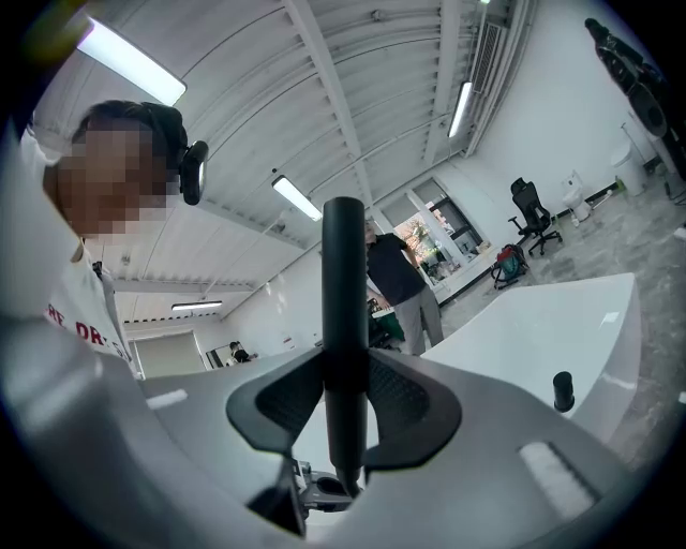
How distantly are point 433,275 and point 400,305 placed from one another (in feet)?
7.628

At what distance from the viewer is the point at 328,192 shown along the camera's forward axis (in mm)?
2677

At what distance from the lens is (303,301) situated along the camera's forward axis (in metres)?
3.816

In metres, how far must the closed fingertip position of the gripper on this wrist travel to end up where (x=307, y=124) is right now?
2.163

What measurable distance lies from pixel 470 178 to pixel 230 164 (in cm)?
462.2

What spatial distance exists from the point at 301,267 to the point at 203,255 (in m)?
2.197

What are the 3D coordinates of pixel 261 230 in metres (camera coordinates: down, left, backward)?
(-0.658, 1.389, -2.391)

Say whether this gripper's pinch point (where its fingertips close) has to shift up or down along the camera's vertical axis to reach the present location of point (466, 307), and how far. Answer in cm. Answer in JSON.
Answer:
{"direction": "down", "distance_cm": 54.0}

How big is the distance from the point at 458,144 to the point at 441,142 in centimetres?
84.3

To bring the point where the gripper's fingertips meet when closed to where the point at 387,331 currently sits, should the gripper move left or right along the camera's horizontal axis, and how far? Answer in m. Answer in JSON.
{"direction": "right", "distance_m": 0.721}

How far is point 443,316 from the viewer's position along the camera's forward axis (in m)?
2.522

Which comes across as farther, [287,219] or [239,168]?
[287,219]

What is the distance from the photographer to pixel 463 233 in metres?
3.223

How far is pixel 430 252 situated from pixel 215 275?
4.573 metres

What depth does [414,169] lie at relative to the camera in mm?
3284

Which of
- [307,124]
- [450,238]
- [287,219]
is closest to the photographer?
[307,124]

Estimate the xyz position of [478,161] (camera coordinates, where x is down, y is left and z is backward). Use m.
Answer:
(-2.731, -3.291, -2.878)

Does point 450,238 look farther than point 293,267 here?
No

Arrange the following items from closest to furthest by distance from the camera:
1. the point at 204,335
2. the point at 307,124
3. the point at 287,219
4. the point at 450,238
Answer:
the point at 307,124, the point at 287,219, the point at 450,238, the point at 204,335

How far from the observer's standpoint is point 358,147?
6.130ft

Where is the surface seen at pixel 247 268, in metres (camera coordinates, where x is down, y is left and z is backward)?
(-0.045, 2.236, -3.279)

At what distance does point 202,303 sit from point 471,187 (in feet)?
21.288

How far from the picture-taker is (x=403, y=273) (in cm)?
141.6

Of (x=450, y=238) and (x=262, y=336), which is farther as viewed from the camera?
(x=262, y=336)

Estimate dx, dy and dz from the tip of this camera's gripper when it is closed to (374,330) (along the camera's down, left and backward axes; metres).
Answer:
(1.001, -0.494, -2.593)

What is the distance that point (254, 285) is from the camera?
402.1 cm

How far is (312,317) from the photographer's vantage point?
12.180ft
